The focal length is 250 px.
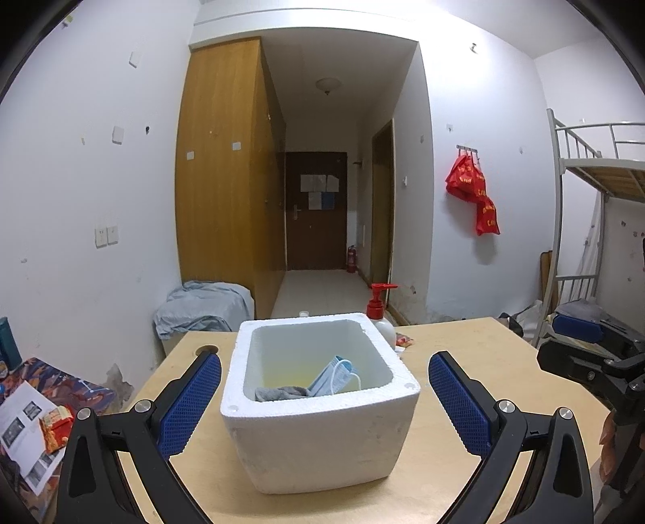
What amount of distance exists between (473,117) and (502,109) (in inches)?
17.34

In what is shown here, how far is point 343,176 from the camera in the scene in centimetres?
393.5

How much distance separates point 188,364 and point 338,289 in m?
2.917

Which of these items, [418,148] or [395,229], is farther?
[395,229]

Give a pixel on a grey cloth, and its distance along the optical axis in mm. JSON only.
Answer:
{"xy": [279, 392], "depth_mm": 284}

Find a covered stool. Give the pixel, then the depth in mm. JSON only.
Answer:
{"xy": [205, 305], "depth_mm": 1396}

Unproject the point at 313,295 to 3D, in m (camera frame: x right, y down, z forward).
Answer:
(-0.140, 0.185, 3.149)

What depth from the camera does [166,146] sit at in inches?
50.09

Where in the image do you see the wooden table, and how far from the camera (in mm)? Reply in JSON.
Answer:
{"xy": [463, 346], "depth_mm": 534}

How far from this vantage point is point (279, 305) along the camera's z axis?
9.213 ft

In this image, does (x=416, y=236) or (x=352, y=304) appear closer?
(x=416, y=236)

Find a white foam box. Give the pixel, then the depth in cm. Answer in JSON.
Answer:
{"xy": [319, 439], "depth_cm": 18.6}

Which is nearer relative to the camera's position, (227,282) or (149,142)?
(149,142)

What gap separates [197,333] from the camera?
617 mm

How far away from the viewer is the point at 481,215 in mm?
1524

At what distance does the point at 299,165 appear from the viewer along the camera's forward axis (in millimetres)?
3847

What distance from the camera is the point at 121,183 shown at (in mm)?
894

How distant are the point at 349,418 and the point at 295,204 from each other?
4.122 metres

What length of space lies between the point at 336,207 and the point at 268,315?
2452 mm

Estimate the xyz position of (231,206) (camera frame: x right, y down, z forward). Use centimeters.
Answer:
(-63.3, -50.7, 157.7)

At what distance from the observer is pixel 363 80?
6.689ft

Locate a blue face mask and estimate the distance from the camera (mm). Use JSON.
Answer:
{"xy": [336, 375], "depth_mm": 290}
